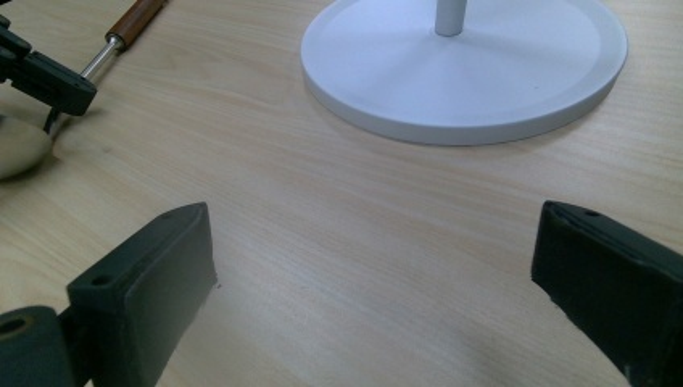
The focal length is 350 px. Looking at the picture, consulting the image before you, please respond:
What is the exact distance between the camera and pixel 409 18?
25.4cm

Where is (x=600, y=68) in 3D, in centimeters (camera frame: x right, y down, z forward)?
(14.0, -6.7, 18.8)

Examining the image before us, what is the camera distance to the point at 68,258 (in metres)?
0.167

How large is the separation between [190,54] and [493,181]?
0.261m

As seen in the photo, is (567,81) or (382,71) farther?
(382,71)

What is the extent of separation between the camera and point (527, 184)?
16.0cm

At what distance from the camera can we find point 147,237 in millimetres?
71

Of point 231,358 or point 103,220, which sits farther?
point 103,220

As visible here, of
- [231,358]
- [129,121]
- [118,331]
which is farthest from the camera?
[129,121]

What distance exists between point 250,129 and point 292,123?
0.086 feet

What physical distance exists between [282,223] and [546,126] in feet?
0.461

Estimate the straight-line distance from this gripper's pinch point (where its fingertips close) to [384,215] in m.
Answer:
0.049

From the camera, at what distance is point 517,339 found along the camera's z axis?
119mm

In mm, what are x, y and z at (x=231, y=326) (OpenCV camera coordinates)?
(-42, 52, 135)

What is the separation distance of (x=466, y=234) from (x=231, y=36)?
0.868 ft

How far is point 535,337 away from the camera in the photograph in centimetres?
11.8

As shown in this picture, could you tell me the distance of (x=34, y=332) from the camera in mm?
48

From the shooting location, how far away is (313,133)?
20.4 cm

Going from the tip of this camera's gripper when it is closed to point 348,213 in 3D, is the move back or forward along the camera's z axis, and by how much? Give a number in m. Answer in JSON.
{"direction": "forward", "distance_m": 0.051}

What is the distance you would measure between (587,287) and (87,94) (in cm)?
28.9

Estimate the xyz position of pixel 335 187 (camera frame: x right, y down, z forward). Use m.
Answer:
(-0.003, -0.003, 0.175)

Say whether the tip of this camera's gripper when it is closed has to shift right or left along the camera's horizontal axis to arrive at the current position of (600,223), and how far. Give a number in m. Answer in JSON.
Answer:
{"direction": "right", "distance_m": 0.049}

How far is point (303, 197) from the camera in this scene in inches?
6.83

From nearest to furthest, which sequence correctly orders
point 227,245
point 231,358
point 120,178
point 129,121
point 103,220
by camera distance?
point 231,358 → point 227,245 → point 103,220 → point 120,178 → point 129,121

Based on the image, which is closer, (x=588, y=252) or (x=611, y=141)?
(x=588, y=252)

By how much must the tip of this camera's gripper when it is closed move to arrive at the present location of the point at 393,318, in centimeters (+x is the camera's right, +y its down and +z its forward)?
(1.1, 4.0, 1.7)

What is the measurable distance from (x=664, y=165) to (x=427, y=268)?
0.393ft
